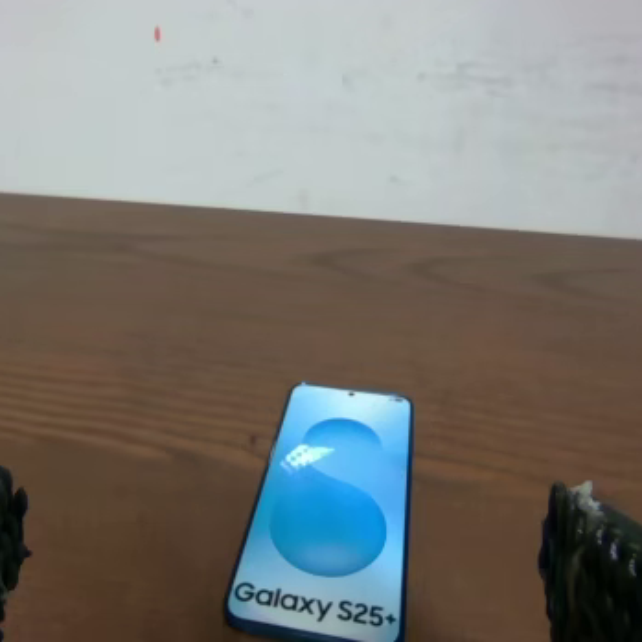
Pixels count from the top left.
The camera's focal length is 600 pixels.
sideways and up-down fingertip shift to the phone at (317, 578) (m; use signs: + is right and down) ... (0.01, 0.15)
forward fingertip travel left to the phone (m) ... 0.11
